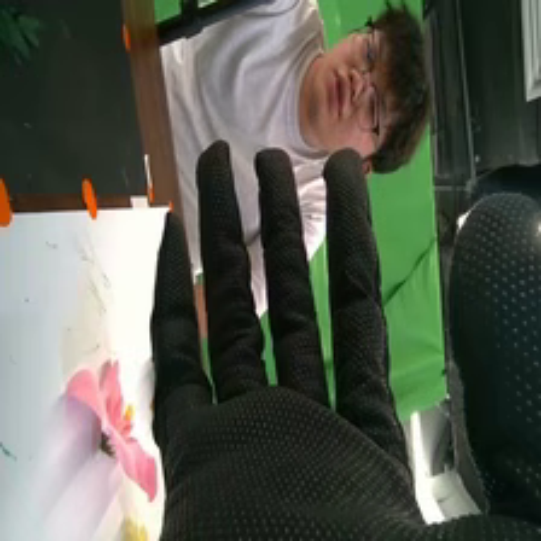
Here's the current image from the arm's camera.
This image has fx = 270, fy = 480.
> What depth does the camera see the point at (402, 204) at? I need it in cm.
126.3 cm.
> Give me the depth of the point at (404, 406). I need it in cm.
126.8 cm.
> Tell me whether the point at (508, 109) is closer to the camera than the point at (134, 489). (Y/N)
N.
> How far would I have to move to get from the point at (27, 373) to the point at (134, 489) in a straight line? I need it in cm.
12.0 cm.
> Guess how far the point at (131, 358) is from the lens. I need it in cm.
26.9 cm.
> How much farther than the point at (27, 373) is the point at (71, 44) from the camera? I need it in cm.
7.0 cm.
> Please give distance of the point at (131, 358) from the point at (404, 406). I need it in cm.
129.0 cm.
